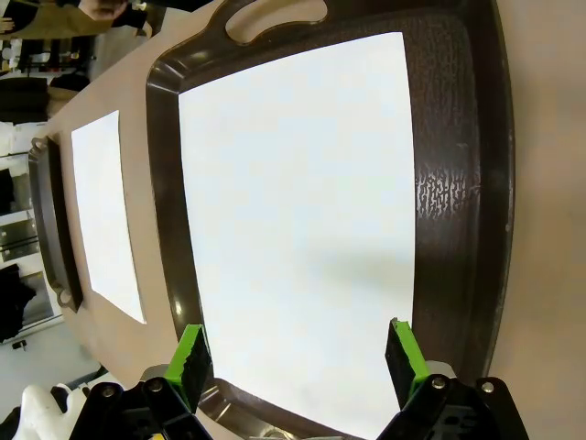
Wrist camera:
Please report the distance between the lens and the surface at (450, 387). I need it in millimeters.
Close to 85 millimeters.
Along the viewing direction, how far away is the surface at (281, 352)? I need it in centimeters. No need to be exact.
28 centimeters.
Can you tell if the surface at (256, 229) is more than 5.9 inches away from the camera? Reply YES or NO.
YES
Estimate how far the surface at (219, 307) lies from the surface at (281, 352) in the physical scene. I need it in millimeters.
I'd say 77 millimeters.
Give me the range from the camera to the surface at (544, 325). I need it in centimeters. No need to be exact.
Approximately 15 centimeters.
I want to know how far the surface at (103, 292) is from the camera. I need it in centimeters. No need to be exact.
Maybe 52 centimeters.
